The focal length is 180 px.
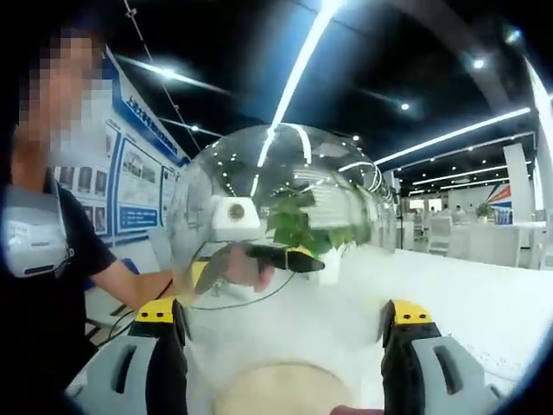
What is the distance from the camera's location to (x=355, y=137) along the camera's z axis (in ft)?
11.252

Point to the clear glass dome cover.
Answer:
(285,216)

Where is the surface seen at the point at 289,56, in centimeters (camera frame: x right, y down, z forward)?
(7.7, -191.1, 161.9)

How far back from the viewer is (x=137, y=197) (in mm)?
1803

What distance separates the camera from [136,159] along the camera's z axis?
5.607 ft

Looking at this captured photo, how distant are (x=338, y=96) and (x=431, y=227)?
2.471m

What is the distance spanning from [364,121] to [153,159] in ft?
12.020

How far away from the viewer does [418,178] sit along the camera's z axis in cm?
437.1

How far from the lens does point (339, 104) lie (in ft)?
8.274

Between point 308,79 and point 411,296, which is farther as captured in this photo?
point 308,79

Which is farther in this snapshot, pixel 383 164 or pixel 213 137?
pixel 383 164

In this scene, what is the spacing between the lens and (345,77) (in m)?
1.914

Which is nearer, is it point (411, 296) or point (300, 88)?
point (411, 296)

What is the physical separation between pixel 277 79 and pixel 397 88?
1.786 m

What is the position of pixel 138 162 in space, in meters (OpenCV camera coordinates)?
(-1.886, -0.654, 1.758)

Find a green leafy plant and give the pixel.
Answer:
(298, 226)

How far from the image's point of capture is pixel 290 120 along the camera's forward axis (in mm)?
3151

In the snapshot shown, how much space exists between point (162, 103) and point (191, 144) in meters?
1.724

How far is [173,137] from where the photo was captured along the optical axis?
290.3 cm
